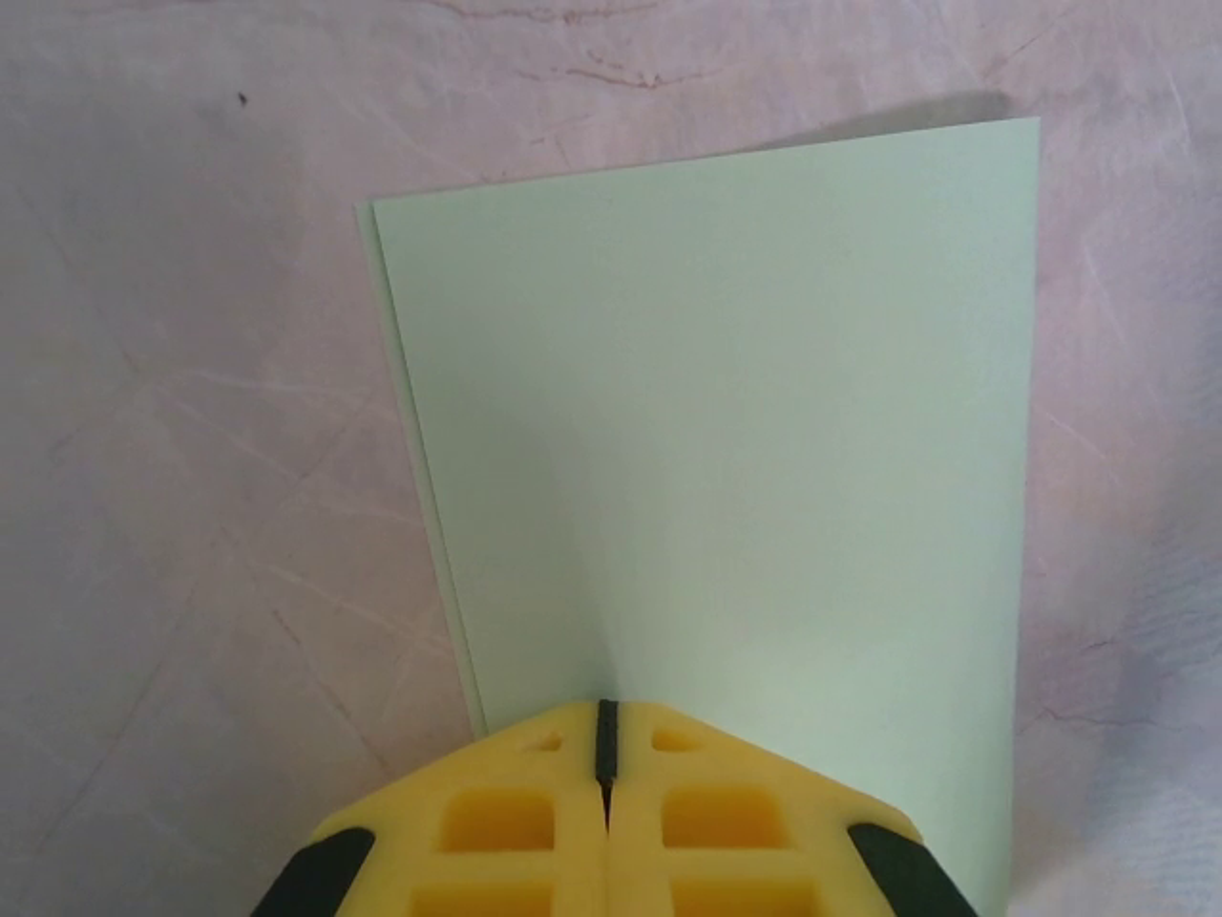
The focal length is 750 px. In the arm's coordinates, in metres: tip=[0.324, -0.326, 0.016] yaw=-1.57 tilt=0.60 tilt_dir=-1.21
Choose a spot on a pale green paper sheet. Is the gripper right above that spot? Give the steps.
Pale green paper sheet: pixel (715, 402)
Spot straight below the gripper: (599, 738)
Gap right in the picture ≈ 0.016 m
Gap up in the picture ≈ 0.041 m
Picture right, in the arm's axes = (cos(yaw), sin(yaw)) = (cos(-1.57), sin(-1.57)) = (0.001, -1.000)
Picture up, in the arm's axes = (-sin(yaw), cos(yaw)) = (1.000, 0.001)
Move = gap right · picture right + gap up · picture up = 0.016 · (0.001, -1.000) + 0.041 · (1.000, 0.001) = (0.041, -0.016) m
New position = tip + move = (0.324, -0.326) + (0.041, -0.016) = (0.365, -0.342) m
Distance to move = √(0.041² + (-0.016)²) = 0.044 m
Lined up (within 0.02 m)? 0.044 ≥ 0.02, so no
